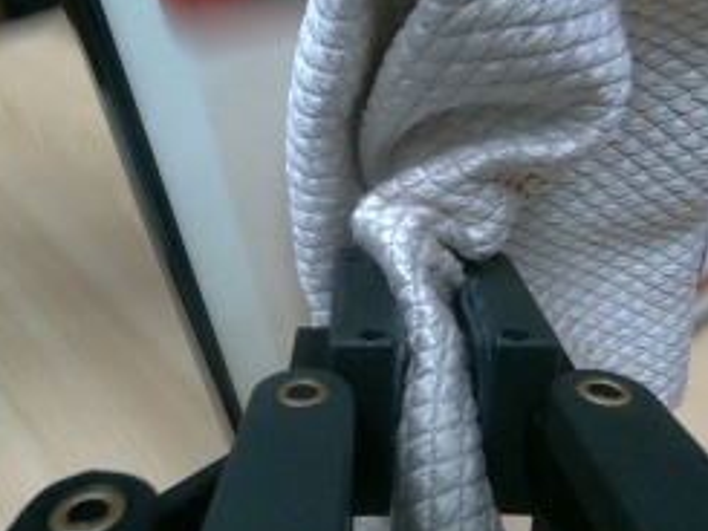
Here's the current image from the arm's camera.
Which one is more in the foreground, the point at (169, 431) or the point at (365, 139)?
the point at (365, 139)
Taking depth into account, what's the distance between the point at (631, 287) and the point at (365, 139)? No need to be exact.
5 centimetres
What distance separates the point at (631, 287) from the camera? No need to be exact.
11 centimetres
What distance separates the point at (388, 258) from the point at (169, 431)? No need to be exact.
16 centimetres
How far from the point at (495, 243) is the point at (556, 497)? No need to be exact.
4 centimetres
Tell me whether the point at (495, 243) is closer to the camera than the point at (556, 497). Reply YES or NO.
NO
Estimate how far from the lens the point at (388, 258) is. No need to be exact.
9 centimetres
Camera distance of the point at (377, 344)? No need to be exact.
8 centimetres
